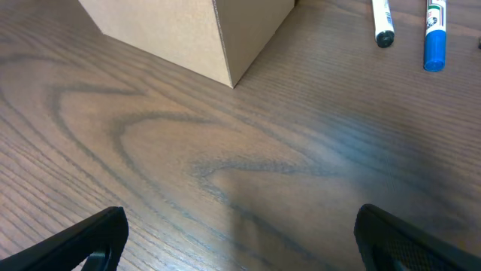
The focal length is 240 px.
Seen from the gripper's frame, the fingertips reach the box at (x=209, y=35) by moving 2 centimeters to the left, 6 centimeters up and 13 centimeters forward.
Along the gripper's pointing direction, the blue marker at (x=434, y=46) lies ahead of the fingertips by 16 centimeters.
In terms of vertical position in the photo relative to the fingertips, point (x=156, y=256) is further down.
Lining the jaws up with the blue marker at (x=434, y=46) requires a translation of 18 centimeters to the right and 5 centimeters up.
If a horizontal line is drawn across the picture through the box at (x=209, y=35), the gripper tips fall below it.
